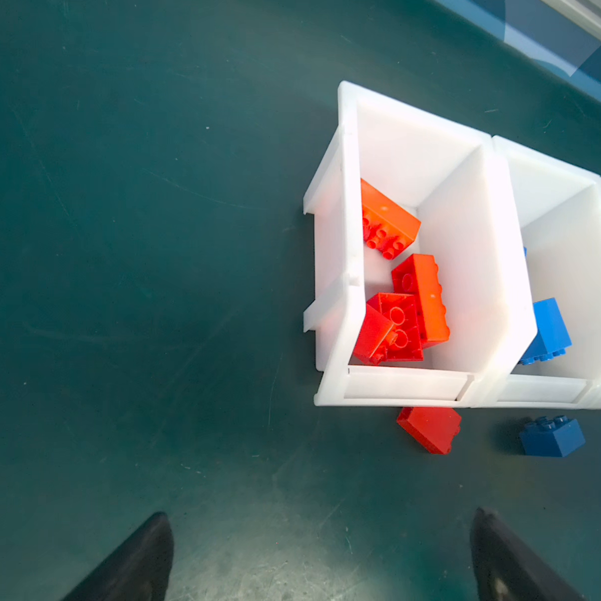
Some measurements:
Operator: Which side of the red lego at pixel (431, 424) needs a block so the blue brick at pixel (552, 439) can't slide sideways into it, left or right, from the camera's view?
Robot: Right.
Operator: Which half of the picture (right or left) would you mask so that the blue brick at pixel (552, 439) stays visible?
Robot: Left.
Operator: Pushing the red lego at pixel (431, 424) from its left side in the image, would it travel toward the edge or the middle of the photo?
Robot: The edge.
